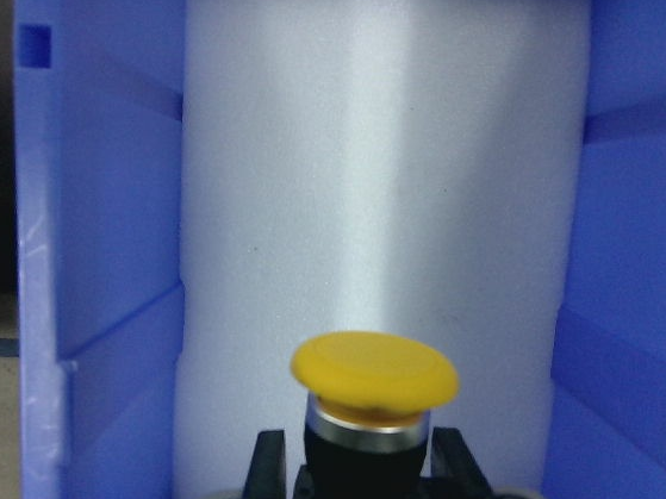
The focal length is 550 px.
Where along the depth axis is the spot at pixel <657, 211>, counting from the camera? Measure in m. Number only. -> 0.193
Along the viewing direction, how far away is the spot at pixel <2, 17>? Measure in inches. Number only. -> 10.5
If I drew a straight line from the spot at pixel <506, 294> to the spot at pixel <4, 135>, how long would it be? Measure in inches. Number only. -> 10.0
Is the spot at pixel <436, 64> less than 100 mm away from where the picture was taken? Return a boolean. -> false
